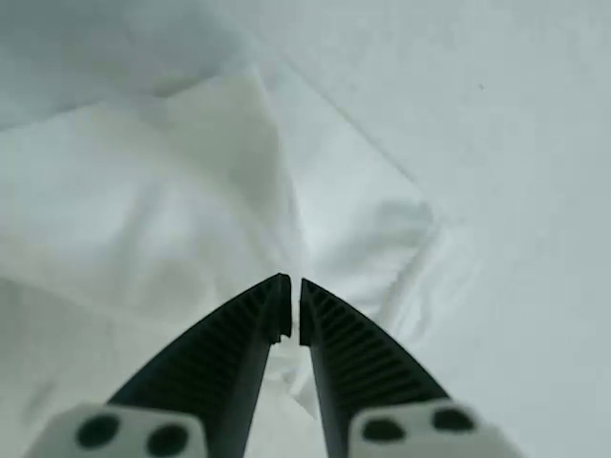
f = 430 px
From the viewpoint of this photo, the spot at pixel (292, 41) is 6.6 inches away.
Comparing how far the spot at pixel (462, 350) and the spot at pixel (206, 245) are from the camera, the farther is the spot at pixel (462, 350).
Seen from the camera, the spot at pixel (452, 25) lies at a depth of 7.0 inches.
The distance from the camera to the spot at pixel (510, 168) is 7.6 inches.
